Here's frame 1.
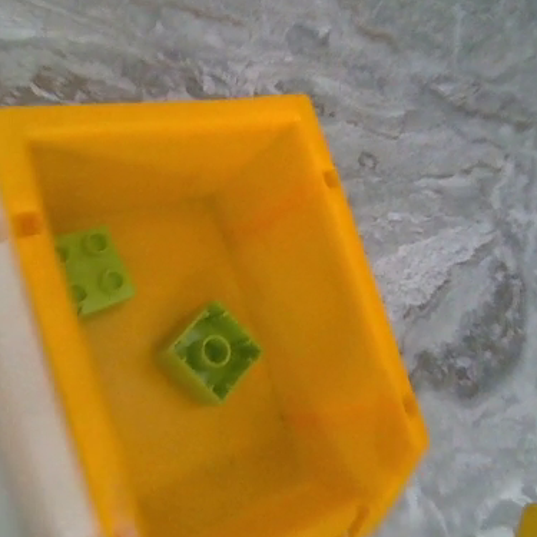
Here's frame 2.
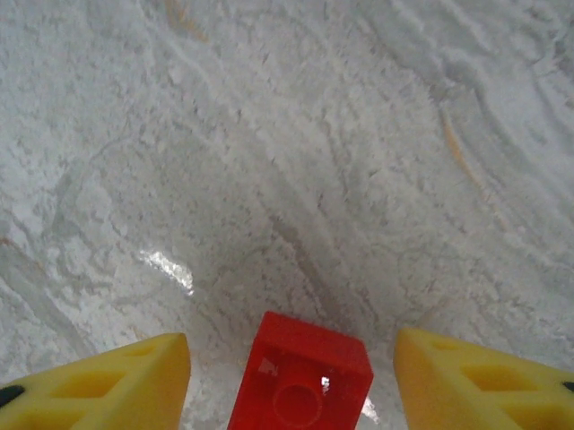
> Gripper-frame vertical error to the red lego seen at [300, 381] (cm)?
0.6 down
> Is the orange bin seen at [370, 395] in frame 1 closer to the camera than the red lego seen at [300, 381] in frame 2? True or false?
False.
